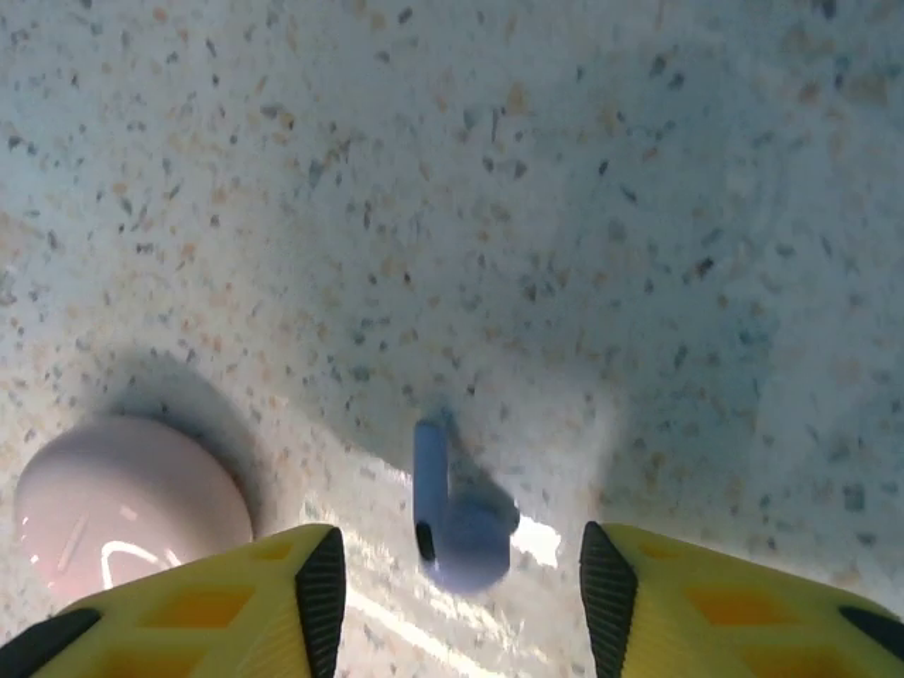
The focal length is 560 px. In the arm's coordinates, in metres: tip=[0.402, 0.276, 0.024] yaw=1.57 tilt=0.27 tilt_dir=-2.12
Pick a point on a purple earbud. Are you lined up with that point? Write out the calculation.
Purple earbud: pixel (452, 510)
Going straight down, the gripper lands at: (465, 540)
Offset right in the image ≈ -0.004 m
Offset up in the image ≈ 0.002 m
Image right, in the arm's axes = (cos(yaw), sin(yaw)) = (cos(1.57), sin(1.57)) = (0.001, 1.000)
Image up, in the arm's axes = (-sin(yaw), cos(yaw)) = (-1.000, 0.001)
Move = offset right × image right + offset up × image up = -0.004 × (0.001, 1.000) + 0.002 × (-1.000, 0.001) = (-0.002, -0.004) m
Target = tip + move = (0.402, 0.276) + (-0.002, -0.004) = (0.400, 0.272) m
Length of the move = √((-0.002)² + (-0.004)²) = 0.004 m
Lined up (within 0.02 m)? 0.004 < 0.02, so yes
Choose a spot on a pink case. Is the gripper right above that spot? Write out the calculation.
Pink case: pixel (125, 503)
Going straight down, the gripper lands at: (465, 540)
Offset right in the image ≈ -0.063 m
Offset up in the image ≈ 0.004 m
Image right, in the arm's axes = (cos(yaw), sin(yaw)) = (cos(1.57), sin(1.57)) = (0.001, 1.000)
Image up, in the arm's axes = (-sin(yaw), cos(yaw)) = (-1.000, 0.001)
Move = offset right × image right + offset up × image up = -0.063 × (0.001, 1.000) + 0.004 × (-1.000, 0.001) = (-0.004, -0.063) m
Target = tip + move = (0.402, 0.276) + (-0.004, -0.063) = (0.398, 0.213) m
Length of the move = √((-0.004)² + (-0.063)²) = 0.063 m
Lined up (within 0.02 m)? 0.063 ≥ 0.02, so no
